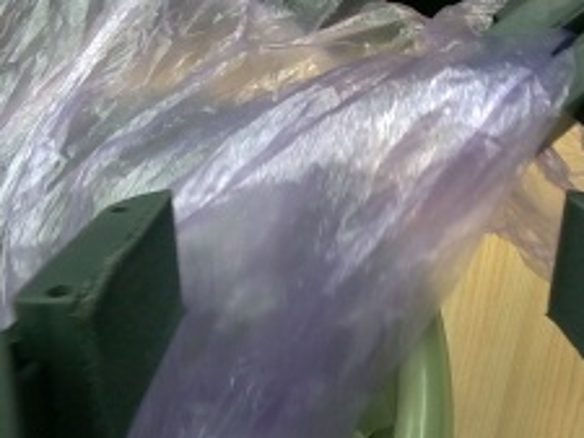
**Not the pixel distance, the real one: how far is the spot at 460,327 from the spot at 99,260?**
282 millimetres

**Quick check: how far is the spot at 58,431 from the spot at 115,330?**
14 millimetres

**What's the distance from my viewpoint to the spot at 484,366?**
303 millimetres

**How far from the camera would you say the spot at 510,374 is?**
296 millimetres

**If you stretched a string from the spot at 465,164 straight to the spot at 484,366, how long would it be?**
238 millimetres

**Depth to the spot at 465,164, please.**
97 millimetres

